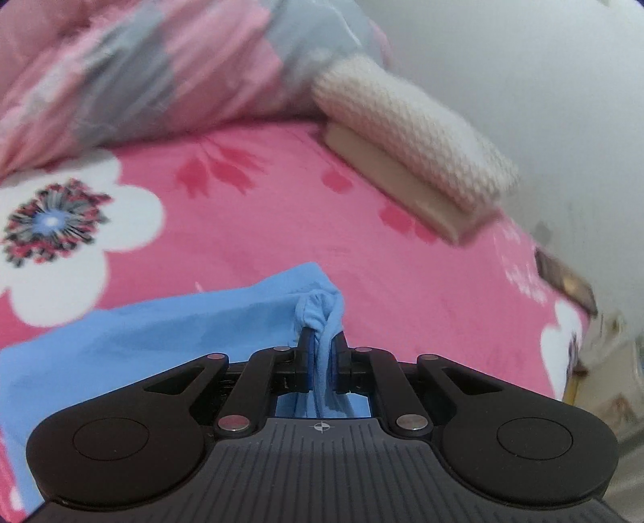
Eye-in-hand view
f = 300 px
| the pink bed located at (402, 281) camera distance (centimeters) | 27.9 |
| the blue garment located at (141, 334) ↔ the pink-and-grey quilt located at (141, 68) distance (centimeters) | 29.0 |
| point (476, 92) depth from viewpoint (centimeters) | 95.4 |
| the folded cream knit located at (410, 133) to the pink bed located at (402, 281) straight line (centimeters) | 17.8 |
